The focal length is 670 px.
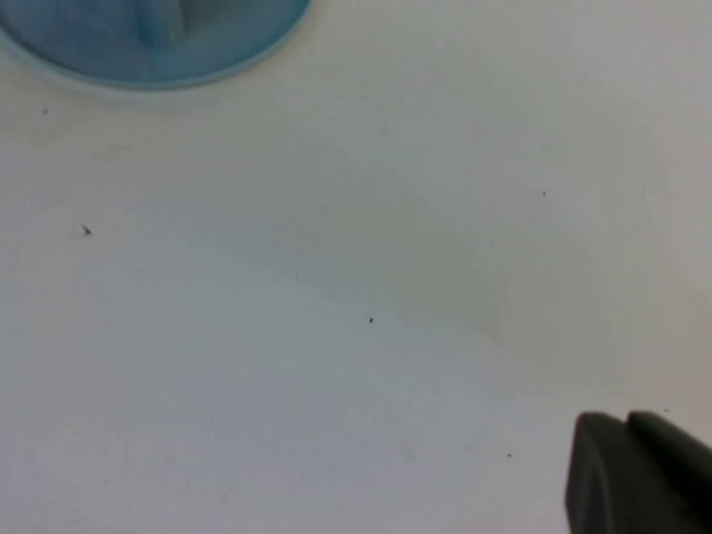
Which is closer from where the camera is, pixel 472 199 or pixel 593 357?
pixel 593 357

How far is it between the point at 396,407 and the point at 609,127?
206mm

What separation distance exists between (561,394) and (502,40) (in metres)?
0.215

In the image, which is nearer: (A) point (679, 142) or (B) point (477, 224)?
(B) point (477, 224)

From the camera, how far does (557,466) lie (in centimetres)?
29.5

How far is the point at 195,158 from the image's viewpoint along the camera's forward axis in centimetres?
34.2

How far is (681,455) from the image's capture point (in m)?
0.099

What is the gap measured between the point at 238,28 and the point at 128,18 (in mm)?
60

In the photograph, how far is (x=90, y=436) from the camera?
27.9cm

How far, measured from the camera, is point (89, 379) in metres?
0.289

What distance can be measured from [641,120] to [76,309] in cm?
31.5

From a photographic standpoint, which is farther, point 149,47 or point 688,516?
point 149,47

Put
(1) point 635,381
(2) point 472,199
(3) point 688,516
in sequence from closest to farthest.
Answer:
(3) point 688,516 → (1) point 635,381 → (2) point 472,199

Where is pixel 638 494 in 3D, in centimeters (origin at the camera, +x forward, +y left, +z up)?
(8.9, -3.7, -2.8)

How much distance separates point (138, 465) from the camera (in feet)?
0.905

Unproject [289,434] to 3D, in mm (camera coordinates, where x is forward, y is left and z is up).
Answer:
(288, 27, -65)

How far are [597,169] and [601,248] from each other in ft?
0.161

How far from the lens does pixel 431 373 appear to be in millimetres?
307

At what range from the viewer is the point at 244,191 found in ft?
1.106

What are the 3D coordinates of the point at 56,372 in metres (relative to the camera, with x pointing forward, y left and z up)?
(0.288, 0.126, -0.038)

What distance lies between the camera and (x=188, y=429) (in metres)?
0.284

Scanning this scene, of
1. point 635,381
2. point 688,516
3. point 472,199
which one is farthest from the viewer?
point 472,199

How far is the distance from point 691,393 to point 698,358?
19 mm
